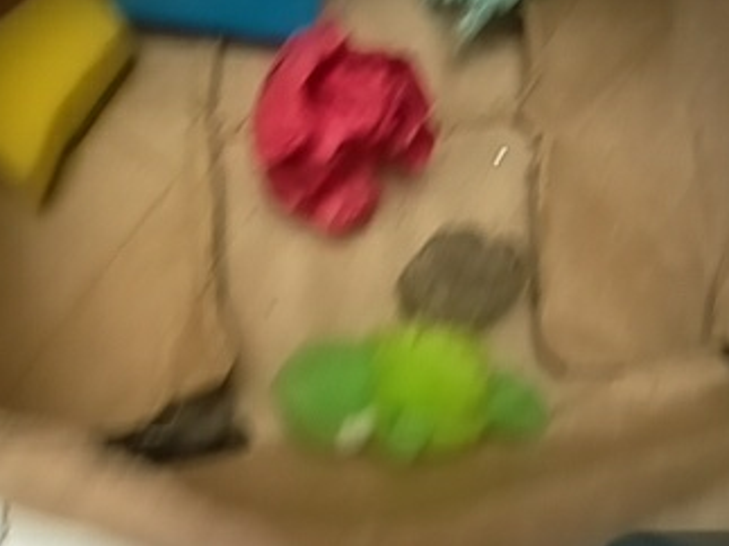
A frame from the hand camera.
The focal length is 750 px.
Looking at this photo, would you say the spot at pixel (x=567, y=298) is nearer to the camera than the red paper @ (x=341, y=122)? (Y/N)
N
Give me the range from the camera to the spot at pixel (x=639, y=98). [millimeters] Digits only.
249
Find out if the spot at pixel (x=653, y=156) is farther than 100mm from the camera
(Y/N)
Y
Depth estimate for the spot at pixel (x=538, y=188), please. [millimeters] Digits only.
243
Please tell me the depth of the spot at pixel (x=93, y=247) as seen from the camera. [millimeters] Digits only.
232
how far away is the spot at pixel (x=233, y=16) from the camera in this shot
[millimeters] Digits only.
224
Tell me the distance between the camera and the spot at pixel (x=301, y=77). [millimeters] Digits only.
194
